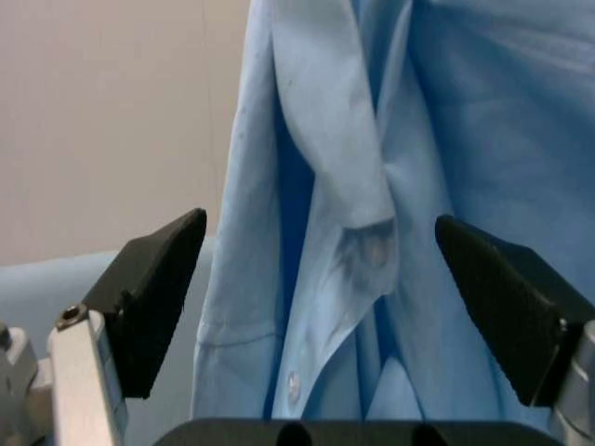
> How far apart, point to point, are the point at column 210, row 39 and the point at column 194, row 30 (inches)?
1.5
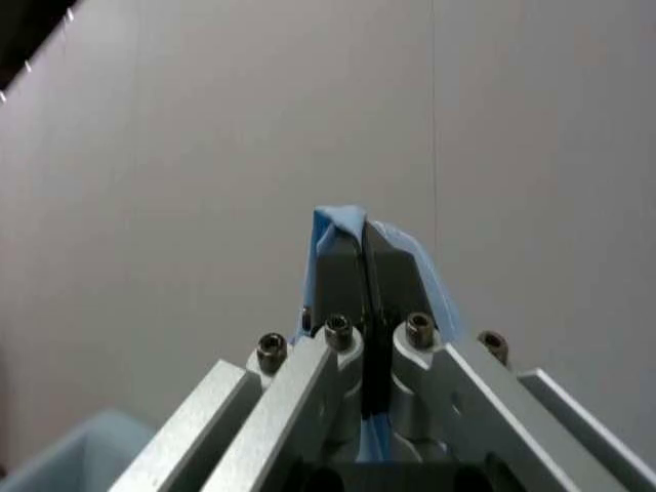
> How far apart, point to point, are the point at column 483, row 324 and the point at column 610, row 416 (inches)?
6.9
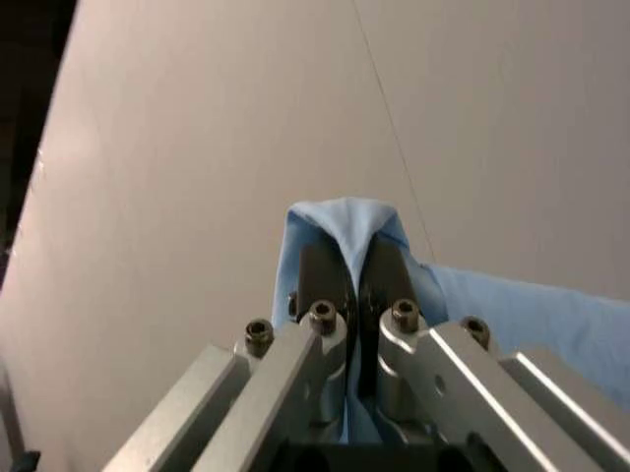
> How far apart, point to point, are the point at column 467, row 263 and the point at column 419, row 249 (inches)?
3.0
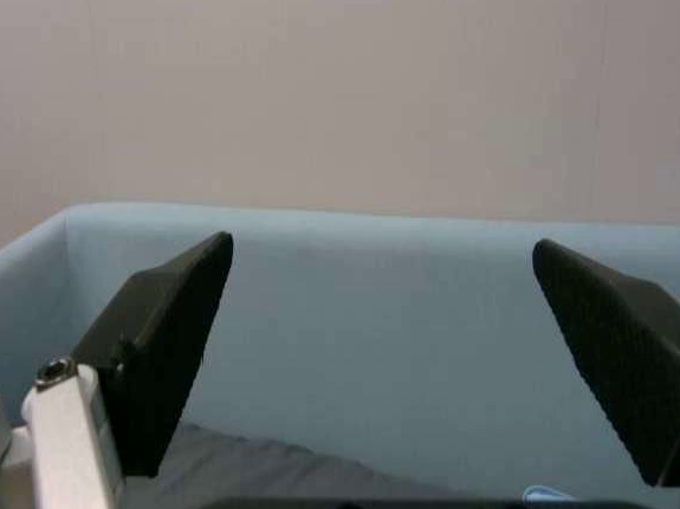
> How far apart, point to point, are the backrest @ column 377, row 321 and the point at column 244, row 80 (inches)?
19.8
